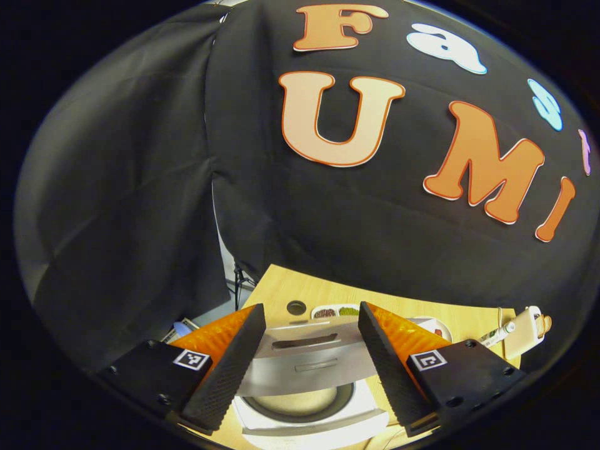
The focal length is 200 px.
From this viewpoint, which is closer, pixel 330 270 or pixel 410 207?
pixel 410 207

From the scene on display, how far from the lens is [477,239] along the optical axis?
426mm

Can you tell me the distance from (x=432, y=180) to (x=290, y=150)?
0.396 m

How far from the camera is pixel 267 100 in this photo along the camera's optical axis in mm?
475

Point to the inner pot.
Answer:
(299,403)

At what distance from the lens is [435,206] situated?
44.4 cm

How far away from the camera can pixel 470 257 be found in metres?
0.463

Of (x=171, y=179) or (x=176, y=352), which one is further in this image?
(x=171, y=179)

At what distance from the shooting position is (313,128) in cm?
46.1

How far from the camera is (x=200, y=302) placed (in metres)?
0.836

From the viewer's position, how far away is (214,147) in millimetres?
600

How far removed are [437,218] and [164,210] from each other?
81.3 cm

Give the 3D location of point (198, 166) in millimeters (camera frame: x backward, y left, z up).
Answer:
(-607, 357, 230)

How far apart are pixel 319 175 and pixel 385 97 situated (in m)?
0.302

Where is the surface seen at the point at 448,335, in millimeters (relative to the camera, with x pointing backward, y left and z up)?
(-387, -443, -385)

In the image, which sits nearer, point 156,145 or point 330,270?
point 156,145

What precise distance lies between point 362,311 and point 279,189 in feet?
1.821

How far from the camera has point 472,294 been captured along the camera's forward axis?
0.519 m
